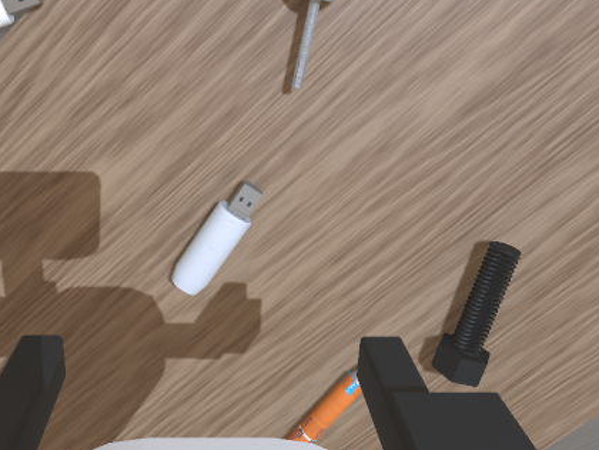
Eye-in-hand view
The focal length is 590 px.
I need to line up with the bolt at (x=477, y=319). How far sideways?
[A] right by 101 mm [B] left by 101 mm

A

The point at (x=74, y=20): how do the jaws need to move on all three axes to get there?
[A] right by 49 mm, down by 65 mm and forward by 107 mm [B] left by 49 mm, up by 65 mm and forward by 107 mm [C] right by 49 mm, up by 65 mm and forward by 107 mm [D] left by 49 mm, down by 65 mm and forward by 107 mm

B

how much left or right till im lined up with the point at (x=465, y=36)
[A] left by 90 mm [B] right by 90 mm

B

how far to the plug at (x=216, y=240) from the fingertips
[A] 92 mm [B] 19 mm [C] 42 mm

A

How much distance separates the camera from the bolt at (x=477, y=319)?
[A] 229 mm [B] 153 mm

A

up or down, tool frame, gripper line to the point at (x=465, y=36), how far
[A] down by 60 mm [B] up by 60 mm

B

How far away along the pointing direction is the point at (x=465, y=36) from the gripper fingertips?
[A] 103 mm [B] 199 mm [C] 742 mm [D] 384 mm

A

